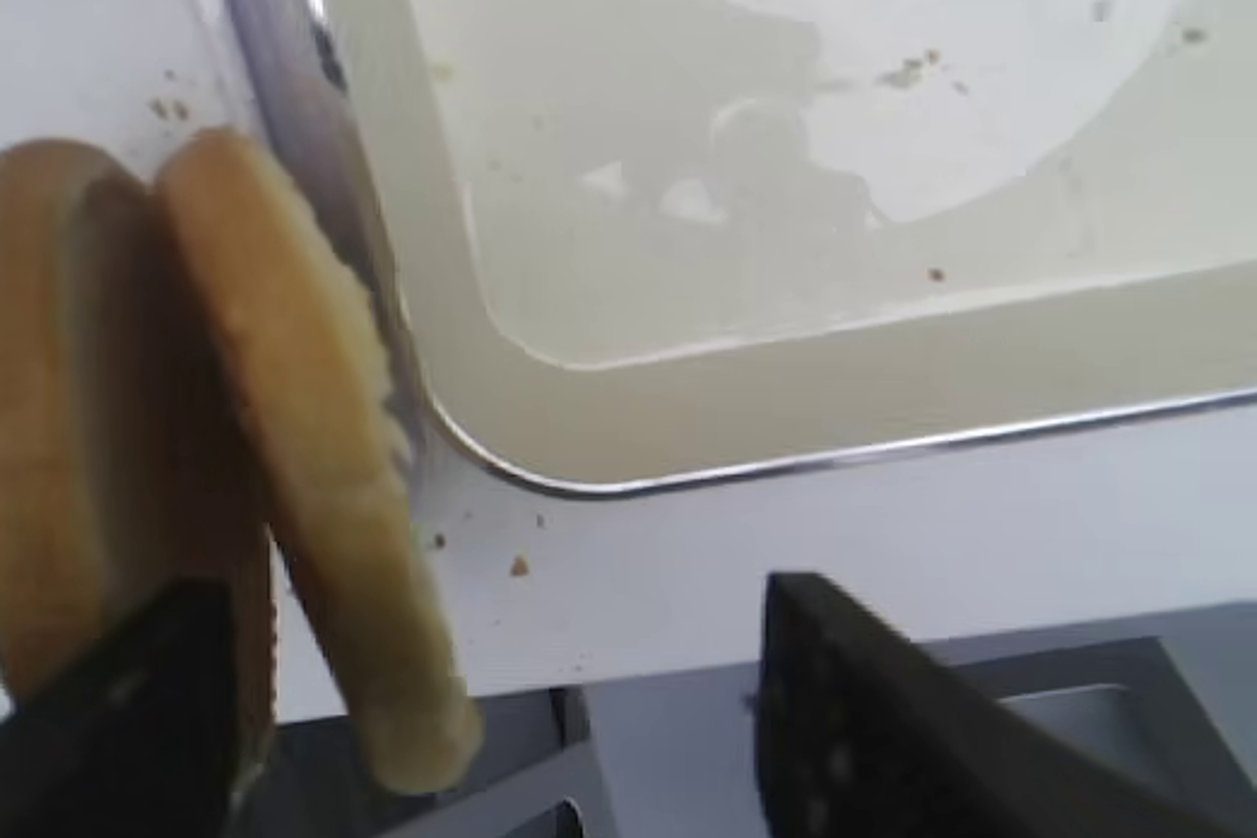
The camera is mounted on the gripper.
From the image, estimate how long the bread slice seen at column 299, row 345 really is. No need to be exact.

0.08 metres

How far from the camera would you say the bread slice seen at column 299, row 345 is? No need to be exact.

0.12 metres

